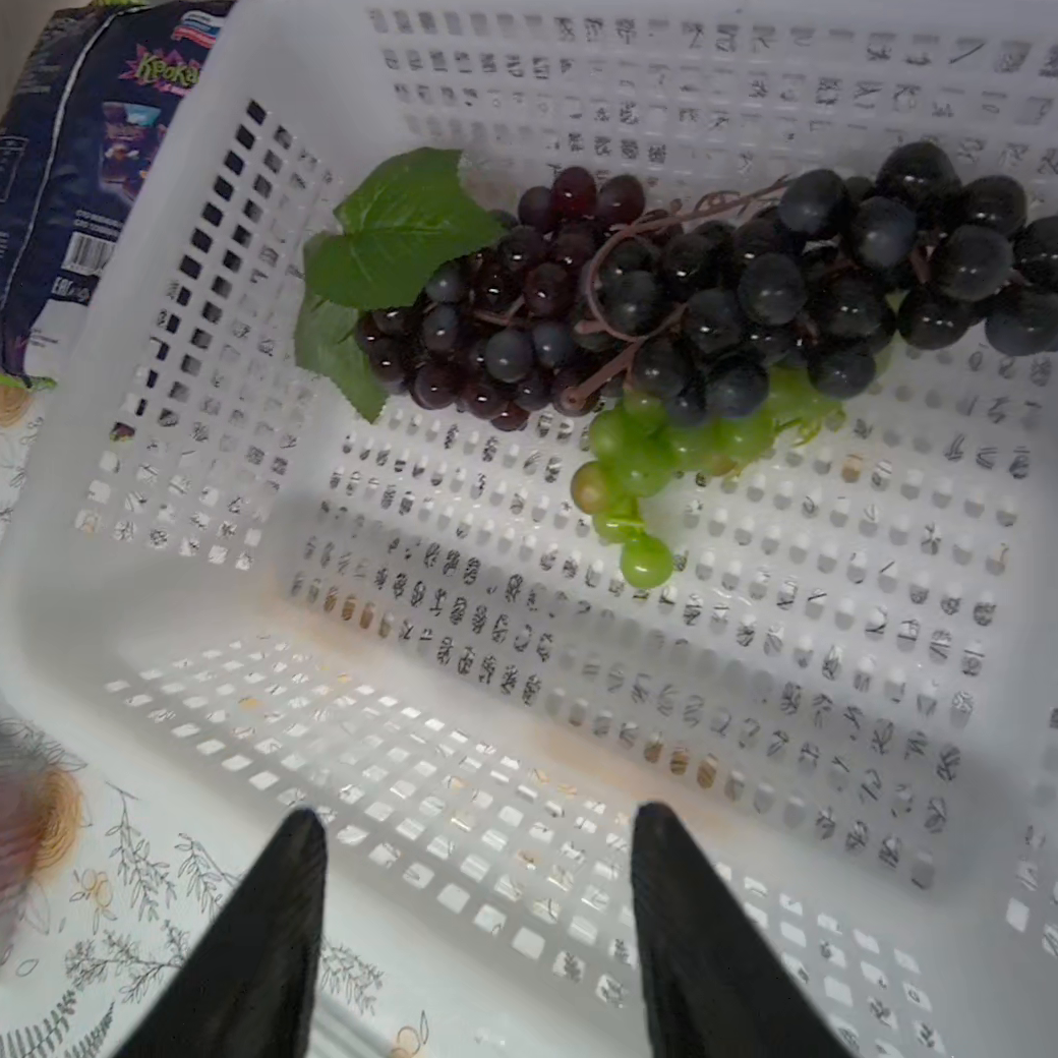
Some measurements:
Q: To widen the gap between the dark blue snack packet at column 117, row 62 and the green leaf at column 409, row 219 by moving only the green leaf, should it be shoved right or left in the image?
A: right
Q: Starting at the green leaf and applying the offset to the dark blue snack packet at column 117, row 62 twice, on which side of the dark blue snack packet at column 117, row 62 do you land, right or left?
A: left
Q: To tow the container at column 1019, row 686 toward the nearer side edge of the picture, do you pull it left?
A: no
